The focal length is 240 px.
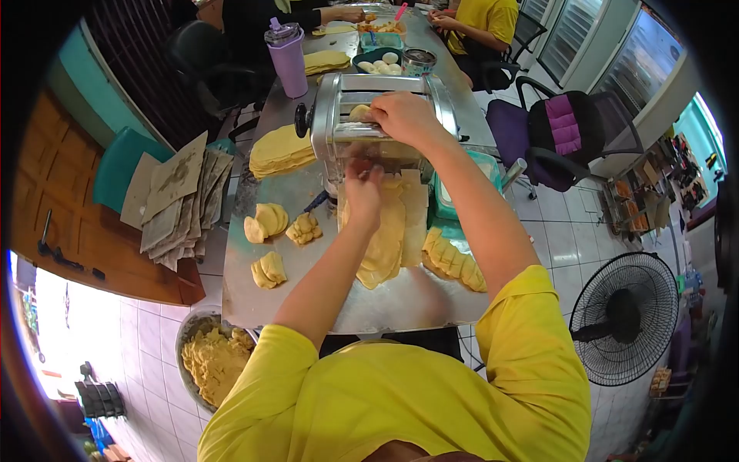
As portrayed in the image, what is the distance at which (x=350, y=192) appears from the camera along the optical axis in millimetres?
369

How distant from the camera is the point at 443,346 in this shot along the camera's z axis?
0.470m

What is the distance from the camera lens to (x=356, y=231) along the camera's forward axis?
0.343 metres

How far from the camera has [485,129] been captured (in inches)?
23.76

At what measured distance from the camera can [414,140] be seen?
0.929 feet

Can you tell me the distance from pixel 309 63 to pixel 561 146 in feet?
3.369

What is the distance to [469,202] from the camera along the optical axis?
26.9cm

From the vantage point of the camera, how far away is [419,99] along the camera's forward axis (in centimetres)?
28.2

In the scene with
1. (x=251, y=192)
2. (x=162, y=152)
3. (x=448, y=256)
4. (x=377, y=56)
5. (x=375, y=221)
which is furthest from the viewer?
(x=162, y=152)

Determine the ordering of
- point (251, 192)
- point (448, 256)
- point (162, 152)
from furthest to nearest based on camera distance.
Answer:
point (162, 152) → point (251, 192) → point (448, 256)

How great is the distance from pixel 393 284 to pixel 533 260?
0.270 m

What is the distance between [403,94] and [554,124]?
38.96 inches

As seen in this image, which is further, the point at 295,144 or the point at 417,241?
the point at 295,144

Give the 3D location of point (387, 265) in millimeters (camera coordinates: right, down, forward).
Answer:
(28, 63, 458)

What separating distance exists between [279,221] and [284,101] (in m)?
0.434

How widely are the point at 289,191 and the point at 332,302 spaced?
29.8 cm

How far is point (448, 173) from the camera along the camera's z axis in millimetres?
275

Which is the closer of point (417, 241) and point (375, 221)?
point (375, 221)

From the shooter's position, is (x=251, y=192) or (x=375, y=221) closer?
(x=375, y=221)

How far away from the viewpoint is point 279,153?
1.653ft

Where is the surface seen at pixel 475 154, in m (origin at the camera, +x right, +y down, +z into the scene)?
(0.223, -0.172, 0.461)

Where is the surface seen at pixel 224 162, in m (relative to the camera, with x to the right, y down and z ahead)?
(-0.569, -0.270, 0.746)

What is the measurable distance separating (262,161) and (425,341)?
55.8cm
